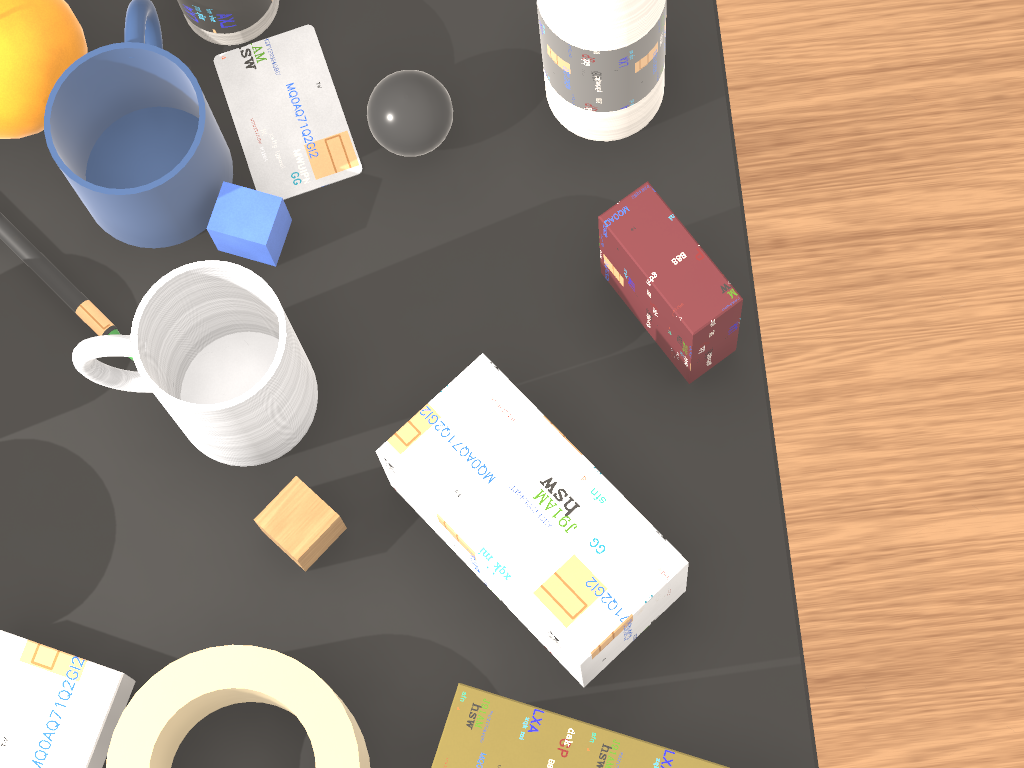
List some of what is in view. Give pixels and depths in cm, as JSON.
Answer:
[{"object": "mug", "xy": [214, 360], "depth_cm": 117.7}, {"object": "box", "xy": [669, 282], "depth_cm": 109.0}]

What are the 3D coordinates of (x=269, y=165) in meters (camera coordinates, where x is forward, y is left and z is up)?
(1.206, 0.122, 0.110)

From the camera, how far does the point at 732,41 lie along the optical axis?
7.258 feet

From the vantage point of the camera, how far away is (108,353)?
3.571 feet

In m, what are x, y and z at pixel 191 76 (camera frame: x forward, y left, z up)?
(1.135, 0.152, 0.146)

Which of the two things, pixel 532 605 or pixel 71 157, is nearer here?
pixel 532 605

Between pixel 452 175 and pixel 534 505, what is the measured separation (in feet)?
0.67

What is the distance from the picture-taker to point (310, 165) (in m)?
1.21

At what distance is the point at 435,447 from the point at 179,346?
0.15 metres

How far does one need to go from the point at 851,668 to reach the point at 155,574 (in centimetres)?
102.5

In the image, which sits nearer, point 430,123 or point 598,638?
point 598,638

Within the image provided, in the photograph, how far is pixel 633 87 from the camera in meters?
1.14

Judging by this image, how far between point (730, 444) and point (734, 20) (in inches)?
44.34

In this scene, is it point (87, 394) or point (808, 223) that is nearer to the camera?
point (87, 394)

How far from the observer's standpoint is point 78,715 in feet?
3.65

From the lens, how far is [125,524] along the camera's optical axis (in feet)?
3.81

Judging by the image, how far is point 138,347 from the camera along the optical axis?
1.07 meters

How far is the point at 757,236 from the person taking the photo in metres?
2.16
